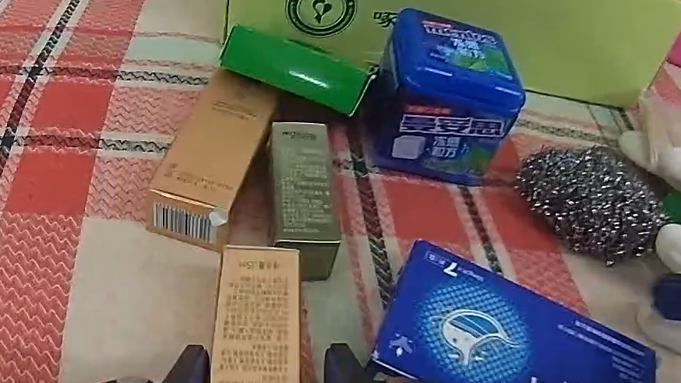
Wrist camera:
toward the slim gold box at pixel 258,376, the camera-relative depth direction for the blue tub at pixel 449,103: closer
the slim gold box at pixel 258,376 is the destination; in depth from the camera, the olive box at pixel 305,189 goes closer
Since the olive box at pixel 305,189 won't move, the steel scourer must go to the left in the image to meet it.
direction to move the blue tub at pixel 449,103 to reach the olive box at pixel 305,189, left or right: left
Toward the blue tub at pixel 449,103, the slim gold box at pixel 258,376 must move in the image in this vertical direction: up.
